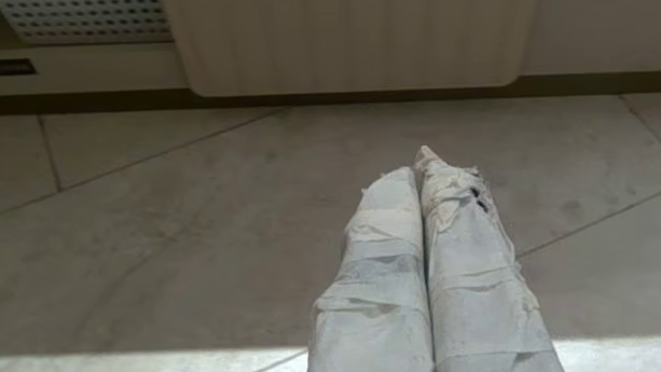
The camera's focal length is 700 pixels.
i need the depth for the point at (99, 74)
92.0 centimeters
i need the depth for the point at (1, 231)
88.3 centimeters
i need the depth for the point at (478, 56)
85.6 centimeters
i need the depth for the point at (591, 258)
79.9 centimeters
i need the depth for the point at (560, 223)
82.9 centimeters
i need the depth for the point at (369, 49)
84.9 centimeters
